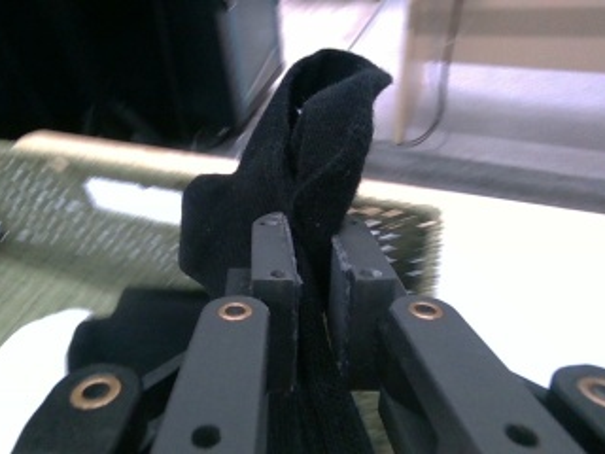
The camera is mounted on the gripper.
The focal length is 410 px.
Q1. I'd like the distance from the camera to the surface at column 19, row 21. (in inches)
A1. approx. 47.3in

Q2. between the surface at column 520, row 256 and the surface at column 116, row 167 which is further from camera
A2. the surface at column 520, row 256

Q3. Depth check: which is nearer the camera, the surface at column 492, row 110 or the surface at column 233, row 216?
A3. the surface at column 233, row 216

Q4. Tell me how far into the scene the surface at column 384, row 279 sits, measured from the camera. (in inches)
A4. approx. 3.2in

